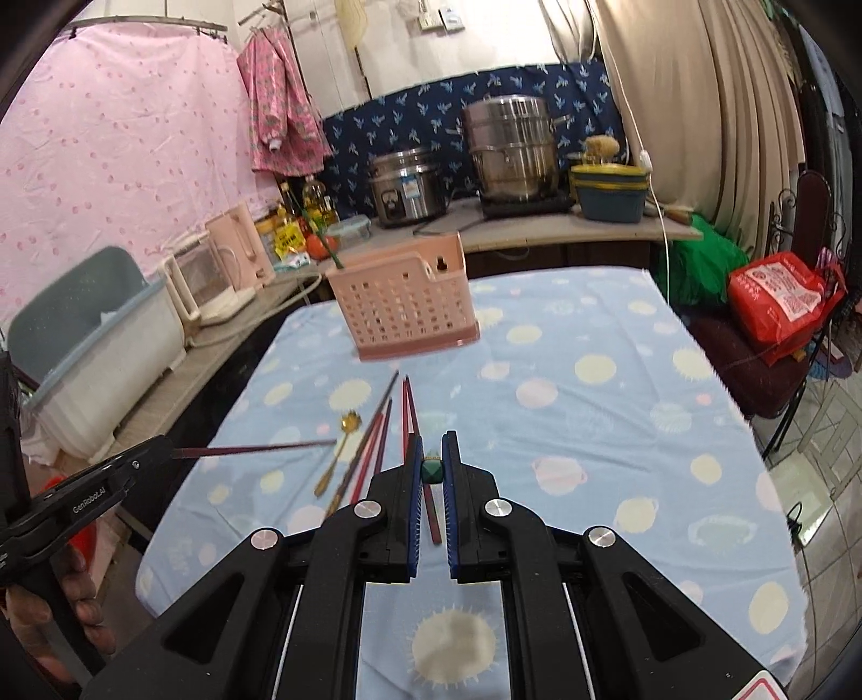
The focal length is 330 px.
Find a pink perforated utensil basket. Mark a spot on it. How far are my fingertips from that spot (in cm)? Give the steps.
Where the fingertips would meet: pixel (436, 454), depth: about 12.9 cm
Pink perforated utensil basket: pixel (402, 297), depth: about 43.7 cm
Forward = object depth - fingertip depth = 43.7 - 12.9 = 30.8 cm
Right of the fingertips: about -4.2 cm
Down from the fingertips: about -12.2 cm
Total distance = sqrt(forward^2 + right^2 + down^2) = sqrt(30.8^2 + (-4.2)^2 + (-12.2)^2) = 33.4 cm
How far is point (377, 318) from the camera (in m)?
0.46
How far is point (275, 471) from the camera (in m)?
0.35
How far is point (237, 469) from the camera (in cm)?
36.7
